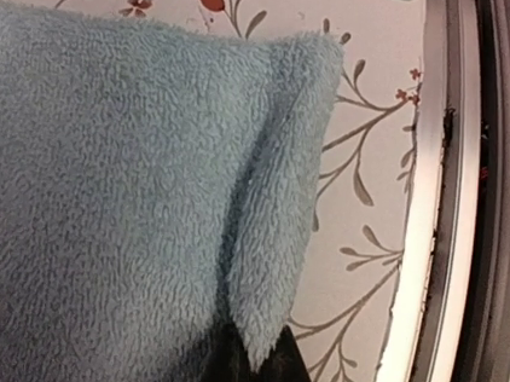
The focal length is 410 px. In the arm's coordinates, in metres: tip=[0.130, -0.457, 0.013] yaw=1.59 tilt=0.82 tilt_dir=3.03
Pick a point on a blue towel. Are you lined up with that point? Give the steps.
Blue towel: at (93, 184)
Spot straight below the gripper: (256, 341)
Offset right in the image ≈ -0.042 m
Offset up in the image ≈ 0.038 m
Image right, in the arm's axes = (cos(yaw), sin(yaw)) = (cos(1.59), sin(1.59)) = (-0.019, 1.000)
Image up, in the arm's axes = (-sin(yaw), cos(yaw)) = (-1.000, -0.019)
Move = offset right × image right + offset up × image up = -0.042 × (-0.019, 1.000) + 0.038 × (-1.000, -0.019) = (-0.037, -0.043) m
New position = tip + move = (0.130, -0.457) + (-0.037, -0.043) = (0.093, -0.500) m
Distance to move = √((-0.037)² + (-0.043)²) = 0.057 m
Lined up (within 0.02 m)? 0.057 ≥ 0.02, so no
